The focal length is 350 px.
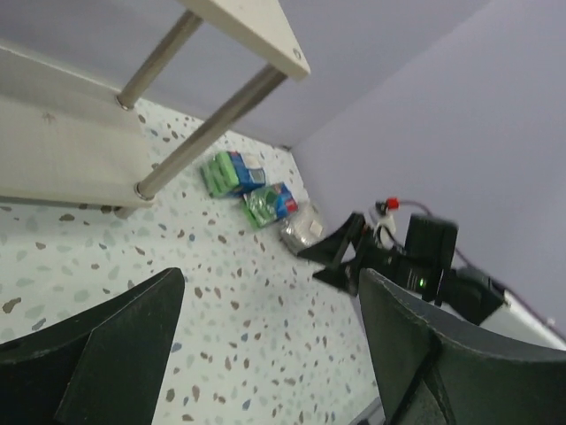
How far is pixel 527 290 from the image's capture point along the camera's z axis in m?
0.74

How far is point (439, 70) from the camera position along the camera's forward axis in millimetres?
875

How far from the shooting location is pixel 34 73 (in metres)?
0.43

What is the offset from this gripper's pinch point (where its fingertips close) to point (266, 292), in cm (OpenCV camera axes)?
(-3.5, 12.7, 53.1)

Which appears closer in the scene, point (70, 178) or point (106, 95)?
point (70, 178)

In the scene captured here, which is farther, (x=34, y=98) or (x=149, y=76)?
(x=149, y=76)

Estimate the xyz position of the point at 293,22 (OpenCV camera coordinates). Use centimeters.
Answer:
(0.9, -36.8, 65.5)

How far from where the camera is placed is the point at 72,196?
1.306 feet

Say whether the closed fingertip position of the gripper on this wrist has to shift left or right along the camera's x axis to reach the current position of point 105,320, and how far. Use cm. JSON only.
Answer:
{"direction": "left", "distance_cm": 3.8}

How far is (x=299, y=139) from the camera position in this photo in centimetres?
107.6

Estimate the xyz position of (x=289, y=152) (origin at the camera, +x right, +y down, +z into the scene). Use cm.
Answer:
(0.3, -19.3, 106.3)

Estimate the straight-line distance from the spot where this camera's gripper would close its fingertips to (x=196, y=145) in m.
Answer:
0.30

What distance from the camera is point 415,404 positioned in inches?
3.33

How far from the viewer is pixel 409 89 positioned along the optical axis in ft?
3.00

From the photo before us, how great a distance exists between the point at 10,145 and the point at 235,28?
287 mm

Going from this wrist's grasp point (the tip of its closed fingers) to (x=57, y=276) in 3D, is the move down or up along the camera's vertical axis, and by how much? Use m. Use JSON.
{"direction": "down", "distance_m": 0.048}

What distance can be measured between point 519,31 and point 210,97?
28.48 inches

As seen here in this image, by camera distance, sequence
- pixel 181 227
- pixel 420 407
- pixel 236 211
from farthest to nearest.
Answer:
pixel 236 211
pixel 181 227
pixel 420 407

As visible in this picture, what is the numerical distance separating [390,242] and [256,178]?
306 millimetres

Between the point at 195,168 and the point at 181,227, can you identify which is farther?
the point at 195,168

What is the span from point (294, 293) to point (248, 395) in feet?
0.83

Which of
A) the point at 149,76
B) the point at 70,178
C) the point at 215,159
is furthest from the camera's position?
the point at 215,159

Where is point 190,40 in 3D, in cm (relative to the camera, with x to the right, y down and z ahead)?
(-17.6, -31.3, 61.2)

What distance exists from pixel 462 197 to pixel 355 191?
0.904 feet

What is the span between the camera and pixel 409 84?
91.7cm

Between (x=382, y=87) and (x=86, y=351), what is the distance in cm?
101.3

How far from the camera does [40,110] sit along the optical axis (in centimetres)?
41.4
